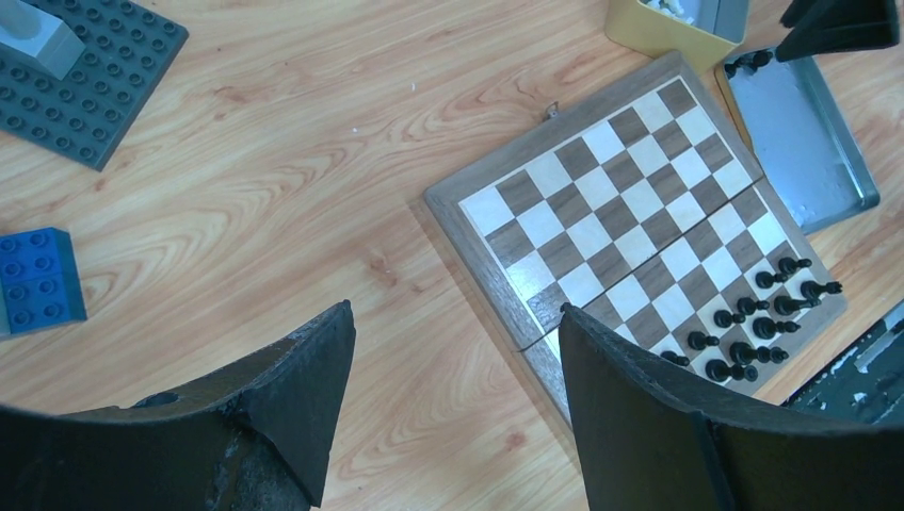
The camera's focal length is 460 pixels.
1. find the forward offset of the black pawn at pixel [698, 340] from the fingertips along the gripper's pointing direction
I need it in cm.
10.5 cm
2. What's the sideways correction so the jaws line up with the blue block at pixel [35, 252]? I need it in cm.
Left: 27.5 cm
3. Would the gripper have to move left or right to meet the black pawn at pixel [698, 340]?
Right
